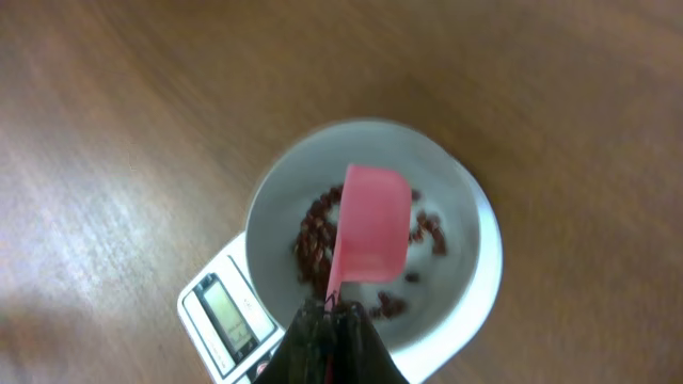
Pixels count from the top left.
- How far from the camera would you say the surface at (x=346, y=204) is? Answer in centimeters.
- about 11cm
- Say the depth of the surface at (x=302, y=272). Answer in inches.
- about 8in
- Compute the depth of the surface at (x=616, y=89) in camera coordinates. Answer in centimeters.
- about 25cm
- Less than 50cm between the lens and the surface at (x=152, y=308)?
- yes
